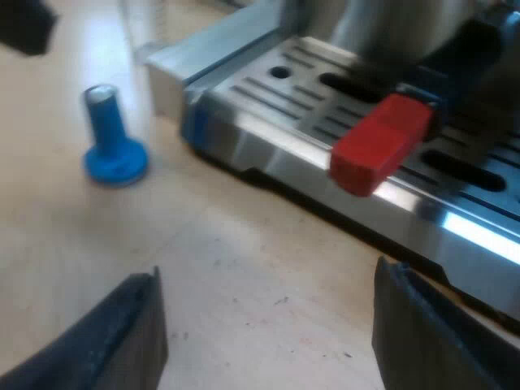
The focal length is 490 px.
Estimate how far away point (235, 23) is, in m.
0.476
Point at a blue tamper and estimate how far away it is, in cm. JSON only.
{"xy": [112, 138], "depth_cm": 38.2}
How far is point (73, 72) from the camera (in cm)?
51.6
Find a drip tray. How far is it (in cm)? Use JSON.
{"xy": [309, 106], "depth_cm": 37.7}
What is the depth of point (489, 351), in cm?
8.0
